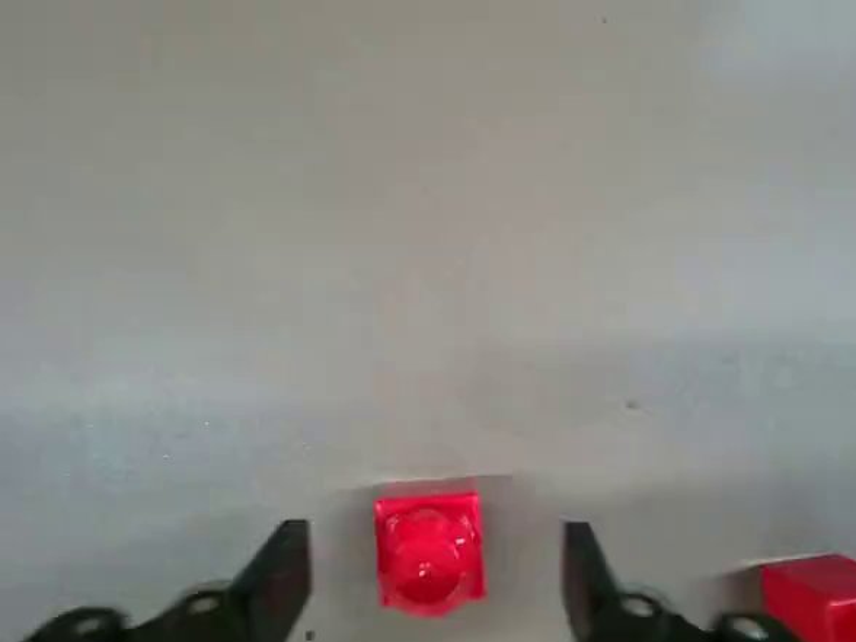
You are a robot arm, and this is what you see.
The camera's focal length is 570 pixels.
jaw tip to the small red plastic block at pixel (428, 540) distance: 0.2 inches
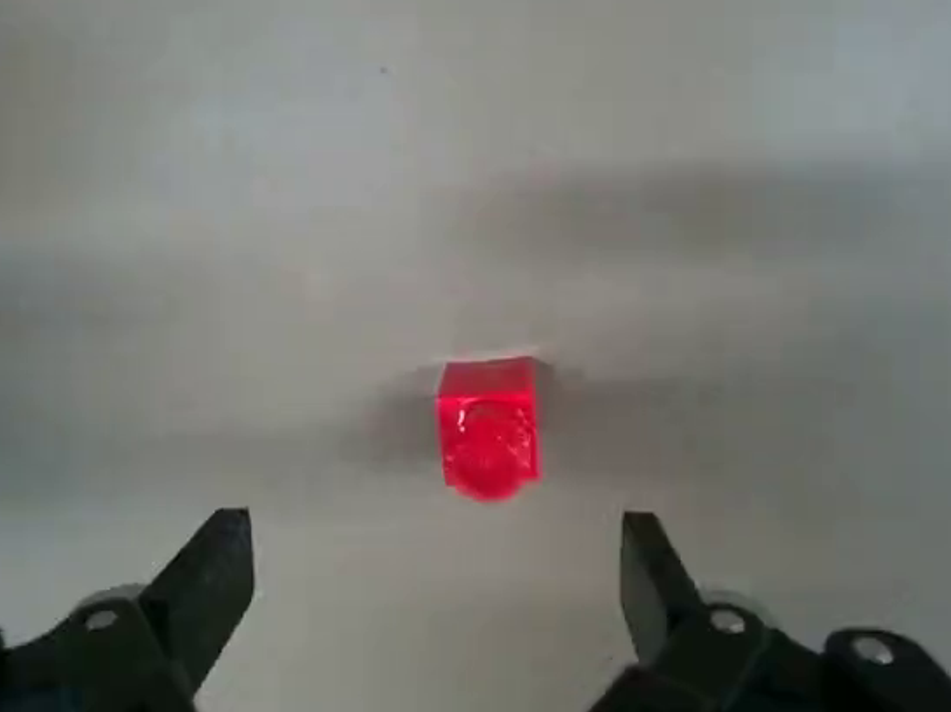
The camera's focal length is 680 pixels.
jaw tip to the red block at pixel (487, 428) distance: 2.3 inches
